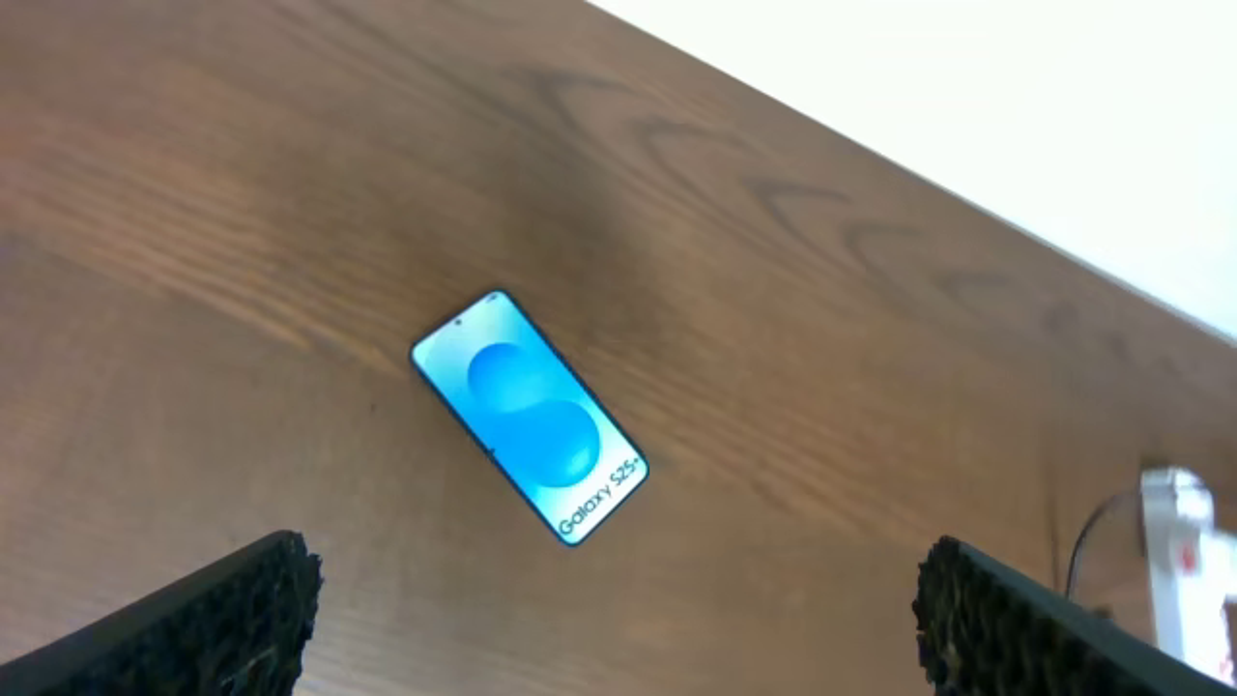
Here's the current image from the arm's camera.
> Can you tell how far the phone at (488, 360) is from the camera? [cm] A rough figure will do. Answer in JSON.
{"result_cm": 39}
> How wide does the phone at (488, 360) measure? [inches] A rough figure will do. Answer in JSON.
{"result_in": 3}
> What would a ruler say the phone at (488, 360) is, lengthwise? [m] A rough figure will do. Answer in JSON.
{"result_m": 0.15}
